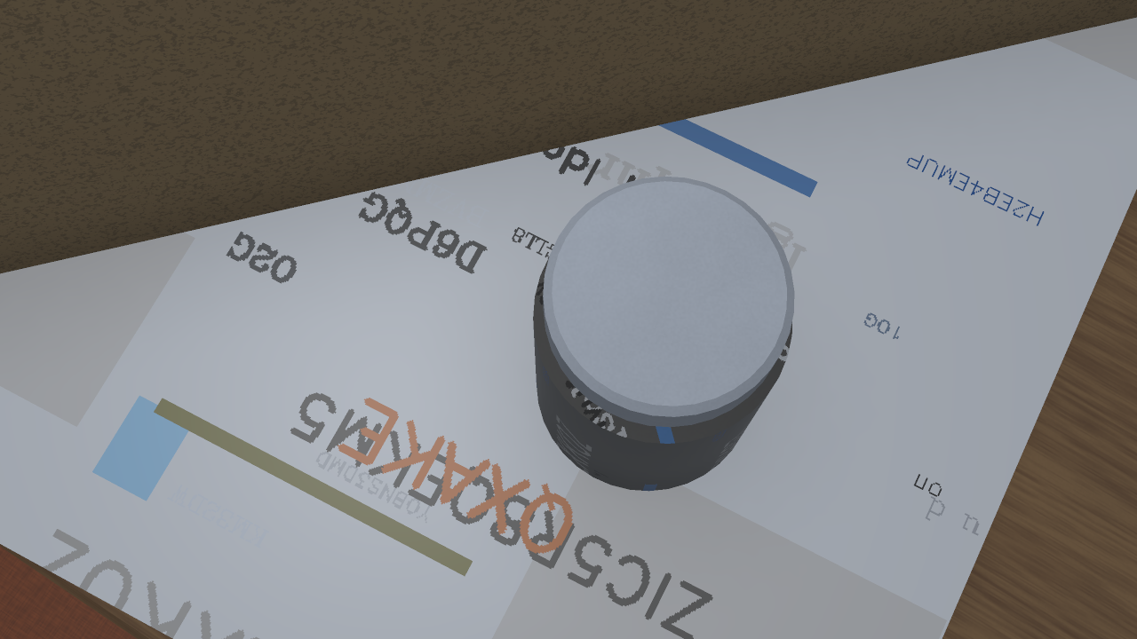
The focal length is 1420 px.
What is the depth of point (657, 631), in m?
0.392
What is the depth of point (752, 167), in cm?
43.0
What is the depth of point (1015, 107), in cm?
43.6
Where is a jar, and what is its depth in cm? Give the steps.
Position in the image: (659, 330)
Edges: (534, 333), (791, 333)
Size in pixels = 791 - 534 = 257 px
True size ≈ 6.1 cm
Depth = focal length × true size / size in pixels = 1420 × 6.1 / 257 = 33.7 cm
